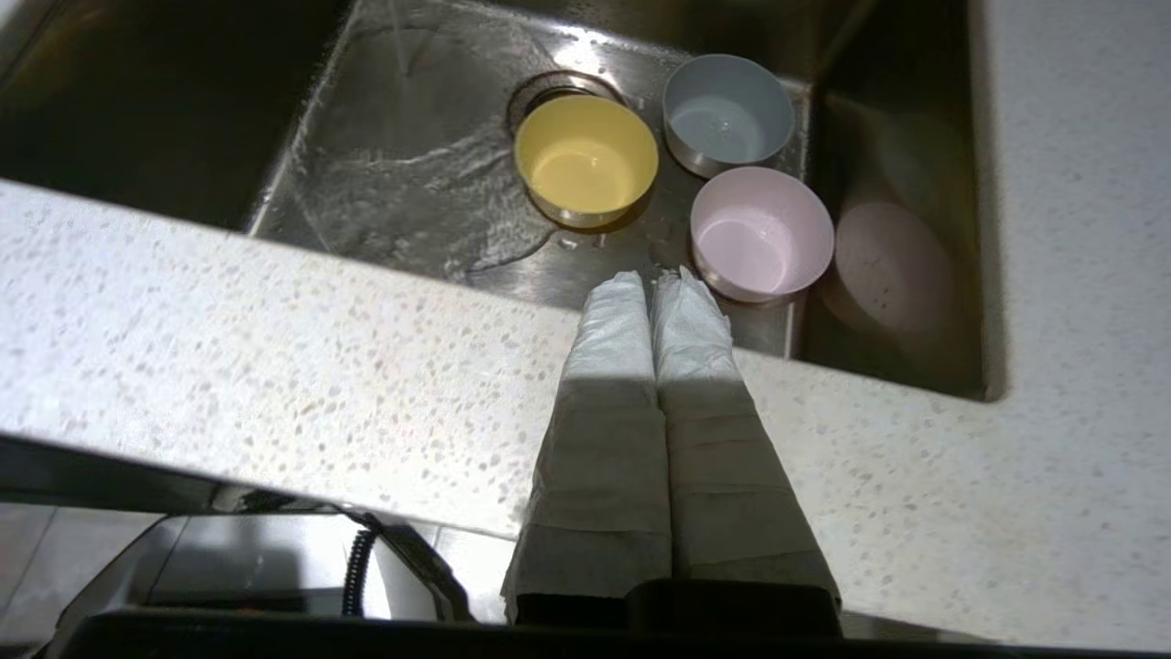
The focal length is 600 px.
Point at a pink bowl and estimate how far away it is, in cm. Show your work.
Position in the image: (760, 231)
Edges: (690, 235), (834, 235)
Apparent span = 834 − 690 = 144 px
True span ≈ 10.5 cm
Depth = focal length × true span / apparent span = 600 × 10.5 / 144 = 43.8 cm
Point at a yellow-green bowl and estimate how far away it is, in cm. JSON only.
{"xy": [586, 158], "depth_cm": 49.3}
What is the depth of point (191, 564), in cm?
70.3
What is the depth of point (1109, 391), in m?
0.264
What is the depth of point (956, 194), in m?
0.322
